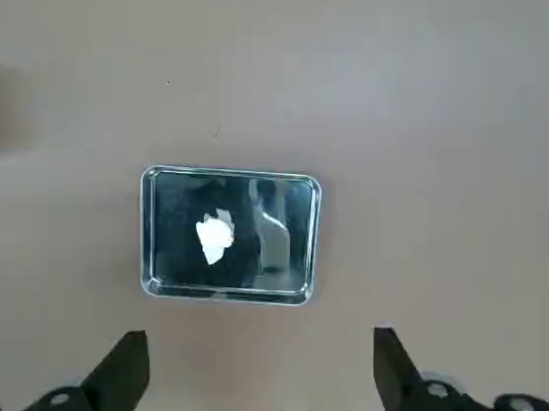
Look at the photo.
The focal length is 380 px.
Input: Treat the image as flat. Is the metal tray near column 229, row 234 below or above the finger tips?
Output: above
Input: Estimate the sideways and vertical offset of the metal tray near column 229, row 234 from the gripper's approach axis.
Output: left 7.7 cm / down 5.2 cm
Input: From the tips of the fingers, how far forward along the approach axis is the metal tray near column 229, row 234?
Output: about 42.7 cm
